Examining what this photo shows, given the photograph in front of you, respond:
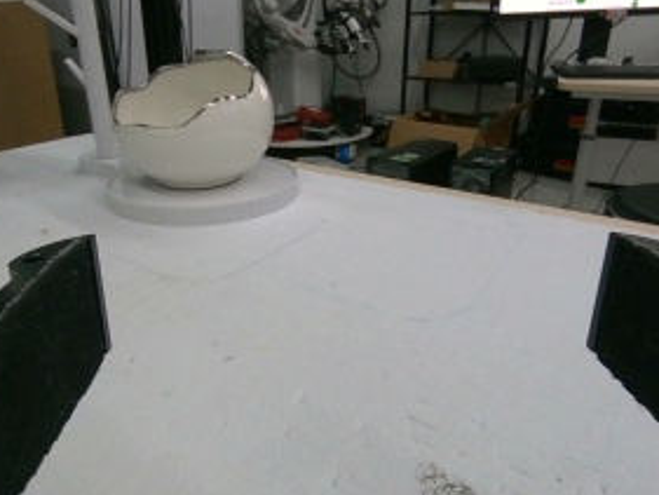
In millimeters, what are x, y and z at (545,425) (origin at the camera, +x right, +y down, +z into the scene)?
(79, 65, 194)

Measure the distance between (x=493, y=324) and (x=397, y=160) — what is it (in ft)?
4.823

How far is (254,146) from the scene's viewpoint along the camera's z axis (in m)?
0.407

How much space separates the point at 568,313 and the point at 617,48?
9.529 feet

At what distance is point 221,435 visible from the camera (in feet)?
0.612

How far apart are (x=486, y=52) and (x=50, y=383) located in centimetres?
341.2

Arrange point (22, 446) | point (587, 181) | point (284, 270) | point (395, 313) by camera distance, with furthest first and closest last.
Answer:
point (587, 181), point (284, 270), point (395, 313), point (22, 446)

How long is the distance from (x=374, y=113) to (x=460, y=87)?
2.131 feet

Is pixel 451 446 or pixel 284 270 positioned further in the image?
pixel 284 270

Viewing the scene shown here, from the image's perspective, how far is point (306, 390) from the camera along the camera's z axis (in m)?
0.210

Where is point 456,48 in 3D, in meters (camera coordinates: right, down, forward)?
(0.773, -1.224, 3.150)

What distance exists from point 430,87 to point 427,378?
323.3 cm

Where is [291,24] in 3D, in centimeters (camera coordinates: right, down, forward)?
(-21.5, -127.1, 286.1)

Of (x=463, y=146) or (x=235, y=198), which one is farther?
(x=463, y=146)

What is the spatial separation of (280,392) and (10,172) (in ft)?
1.527

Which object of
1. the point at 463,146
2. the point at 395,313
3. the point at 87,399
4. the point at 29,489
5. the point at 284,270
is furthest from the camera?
the point at 463,146

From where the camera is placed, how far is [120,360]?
0.226 meters

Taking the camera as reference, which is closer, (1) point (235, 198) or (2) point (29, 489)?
(2) point (29, 489)

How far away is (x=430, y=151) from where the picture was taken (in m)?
1.827

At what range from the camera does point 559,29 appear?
281.4cm

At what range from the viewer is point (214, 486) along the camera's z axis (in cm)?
16.5

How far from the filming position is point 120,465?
0.172 metres

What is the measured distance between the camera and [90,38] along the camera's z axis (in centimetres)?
46.7
